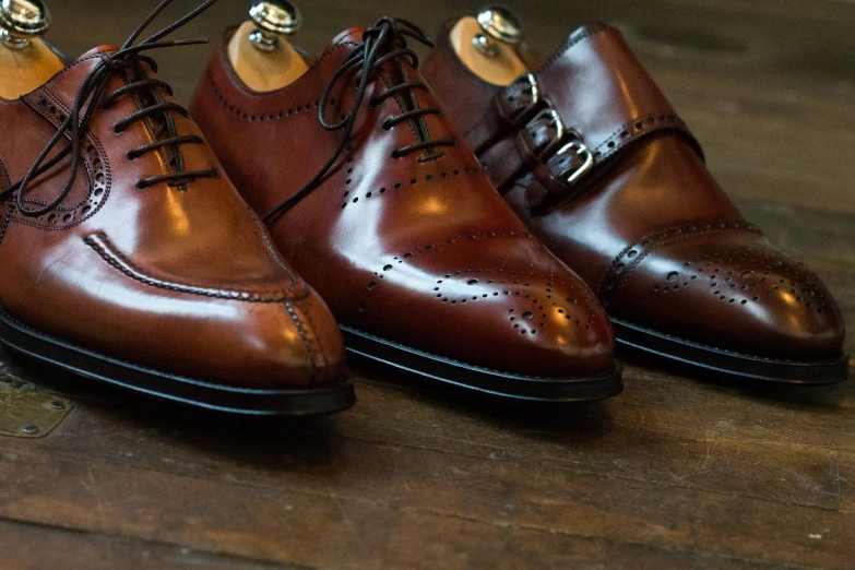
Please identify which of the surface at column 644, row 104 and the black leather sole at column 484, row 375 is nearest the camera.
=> black leather sole at column 484, row 375
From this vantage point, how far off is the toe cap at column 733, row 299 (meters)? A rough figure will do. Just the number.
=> 0.72
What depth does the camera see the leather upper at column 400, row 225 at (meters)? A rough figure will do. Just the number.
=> 0.69
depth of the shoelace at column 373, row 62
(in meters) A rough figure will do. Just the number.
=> 0.71
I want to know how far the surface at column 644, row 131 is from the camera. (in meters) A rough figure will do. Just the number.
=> 0.77
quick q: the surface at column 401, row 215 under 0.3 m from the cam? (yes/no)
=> no
